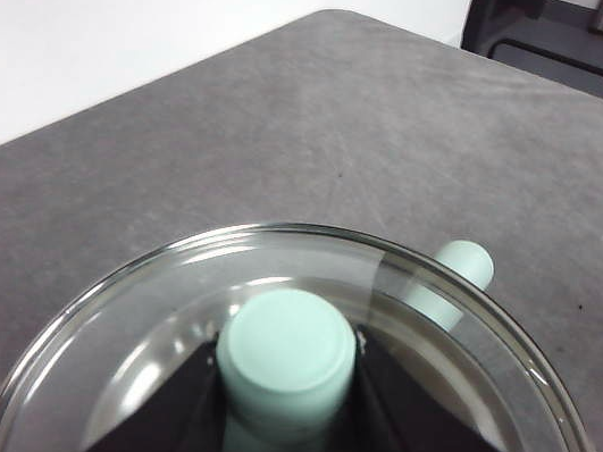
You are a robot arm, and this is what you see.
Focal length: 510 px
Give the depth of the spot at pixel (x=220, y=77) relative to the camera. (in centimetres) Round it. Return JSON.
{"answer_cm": 66}
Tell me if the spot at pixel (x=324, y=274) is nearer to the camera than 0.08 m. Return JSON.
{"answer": false}
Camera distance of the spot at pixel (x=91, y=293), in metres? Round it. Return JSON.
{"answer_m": 0.16}
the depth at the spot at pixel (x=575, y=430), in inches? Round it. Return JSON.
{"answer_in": 6}
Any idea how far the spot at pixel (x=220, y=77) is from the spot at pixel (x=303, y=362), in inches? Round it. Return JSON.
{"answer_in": 24}
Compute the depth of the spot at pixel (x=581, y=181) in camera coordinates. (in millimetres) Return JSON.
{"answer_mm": 545}
